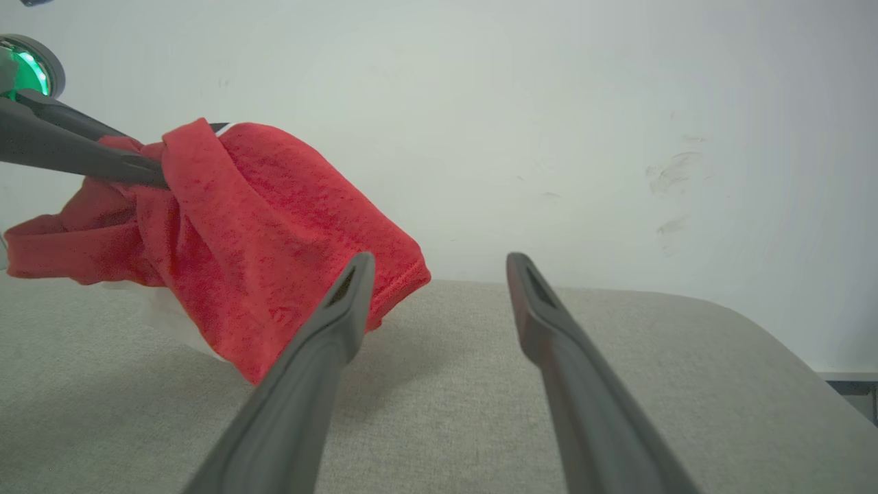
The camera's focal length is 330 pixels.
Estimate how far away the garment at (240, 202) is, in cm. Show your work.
True size ≈ 11.2 cm
Edge pixels: (190, 317), (274, 128)
Size in pixels = √((274 − 190)² + (317 − 128)²) = 207 px
Distance from the camera = focal length × true size ÷ size in pixels = 330 × 11.2 ÷ 207 = 17.9 cm
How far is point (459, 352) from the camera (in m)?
0.299
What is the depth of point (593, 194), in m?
0.550
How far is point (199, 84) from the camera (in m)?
0.548
